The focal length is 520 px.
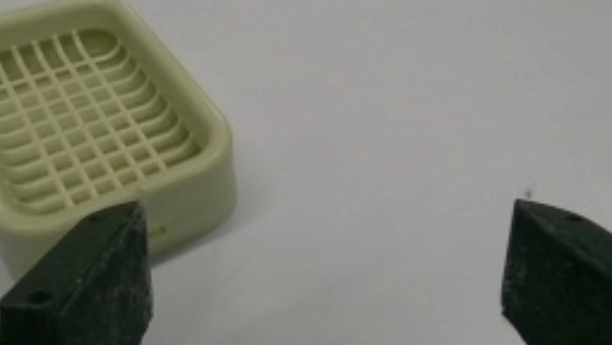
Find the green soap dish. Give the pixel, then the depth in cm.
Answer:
[80,120], 19.6 cm

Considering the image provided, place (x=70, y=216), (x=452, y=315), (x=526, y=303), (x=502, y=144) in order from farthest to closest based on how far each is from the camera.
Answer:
(x=502, y=144), (x=452, y=315), (x=70, y=216), (x=526, y=303)

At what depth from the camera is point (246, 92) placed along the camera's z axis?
0.25 metres

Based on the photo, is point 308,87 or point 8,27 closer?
point 8,27

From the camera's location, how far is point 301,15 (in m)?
0.30

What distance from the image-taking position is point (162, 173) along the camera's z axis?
0.538 ft

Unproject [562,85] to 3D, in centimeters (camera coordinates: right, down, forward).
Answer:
(13.2, -4.5, 28.0)

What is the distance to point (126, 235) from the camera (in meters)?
0.09

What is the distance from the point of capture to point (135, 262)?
0.296 feet

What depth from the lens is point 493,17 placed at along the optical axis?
32.0cm

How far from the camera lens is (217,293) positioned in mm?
171

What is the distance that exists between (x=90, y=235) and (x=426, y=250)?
139 mm

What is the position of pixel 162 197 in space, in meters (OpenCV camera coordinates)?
(-0.046, 0.008, 0.164)

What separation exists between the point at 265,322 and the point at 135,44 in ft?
0.42

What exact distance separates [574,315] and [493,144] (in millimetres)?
168

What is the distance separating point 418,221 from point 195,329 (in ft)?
0.31

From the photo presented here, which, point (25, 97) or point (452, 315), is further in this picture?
point (25, 97)

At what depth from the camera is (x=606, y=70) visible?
295mm
